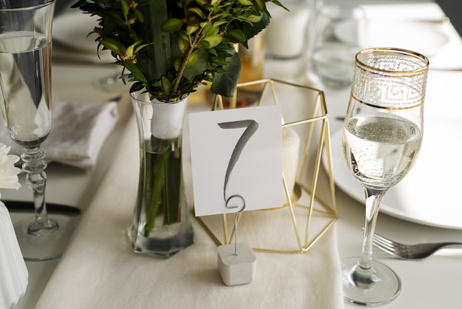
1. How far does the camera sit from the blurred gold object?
887 mm.
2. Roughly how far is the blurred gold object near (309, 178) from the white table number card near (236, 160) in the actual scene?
177 mm.
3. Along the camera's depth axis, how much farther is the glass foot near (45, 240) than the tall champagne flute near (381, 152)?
128 mm.
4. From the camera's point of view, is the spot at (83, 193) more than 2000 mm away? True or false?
False.
